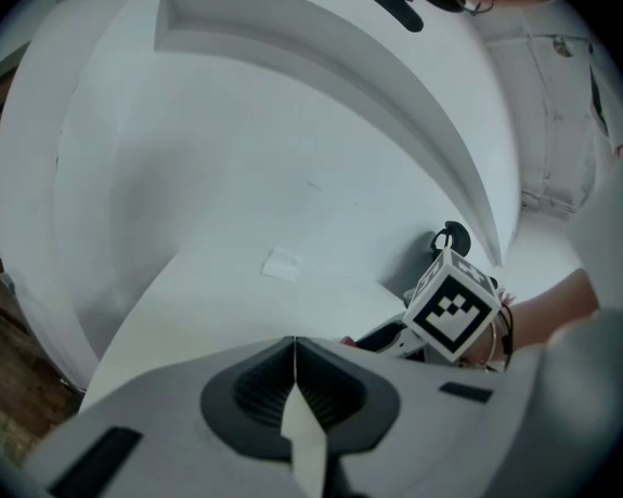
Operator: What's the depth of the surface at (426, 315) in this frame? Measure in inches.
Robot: 4.6 in
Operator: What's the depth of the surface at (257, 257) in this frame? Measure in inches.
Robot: 18.8 in
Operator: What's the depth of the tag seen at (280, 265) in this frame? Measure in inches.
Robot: 20.1 in
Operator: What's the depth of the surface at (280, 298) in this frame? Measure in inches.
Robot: 14.5 in
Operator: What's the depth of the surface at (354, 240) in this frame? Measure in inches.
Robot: 23.9 in
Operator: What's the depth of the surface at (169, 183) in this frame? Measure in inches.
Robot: 12.4 in
